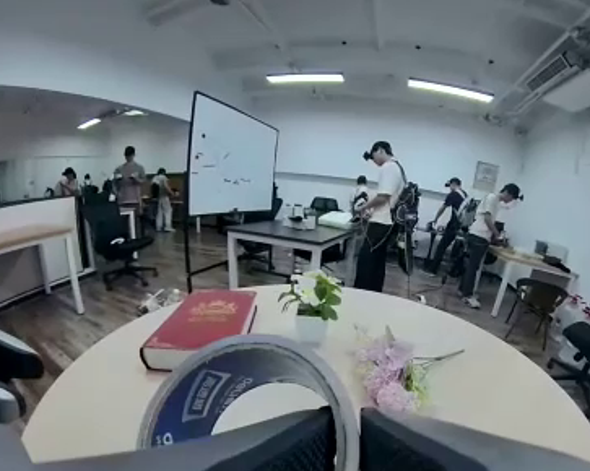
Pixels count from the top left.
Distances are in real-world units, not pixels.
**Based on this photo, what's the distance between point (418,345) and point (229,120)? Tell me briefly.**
As the crow flies, point (418,345) to point (229,120) is 7.2 ft.

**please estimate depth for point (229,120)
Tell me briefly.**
Along the camera's viewing axis, point (229,120) is 6.8 ft out.

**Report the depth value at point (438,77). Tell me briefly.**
From the lens, point (438,77) is about 11.3 ft away.

